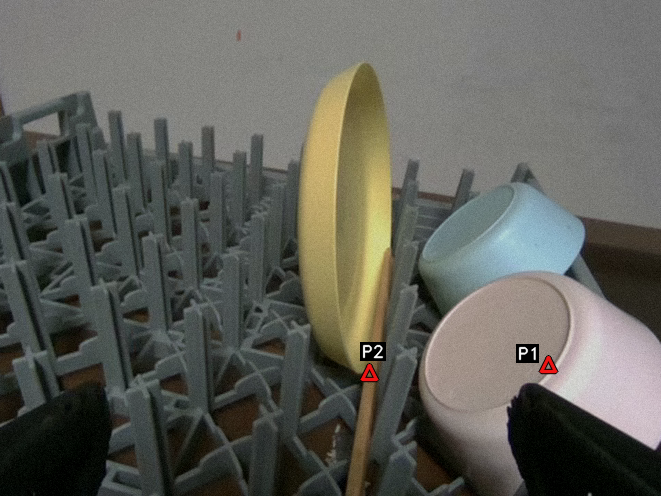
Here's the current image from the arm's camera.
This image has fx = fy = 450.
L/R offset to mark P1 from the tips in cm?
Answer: Right: 10.3 centimeters.
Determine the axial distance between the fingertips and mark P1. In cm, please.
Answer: 7.9 centimeters.
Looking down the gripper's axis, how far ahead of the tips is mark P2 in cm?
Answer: 12.8 centimeters.
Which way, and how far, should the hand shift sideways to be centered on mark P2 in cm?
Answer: Right: 3.4 centimeters.
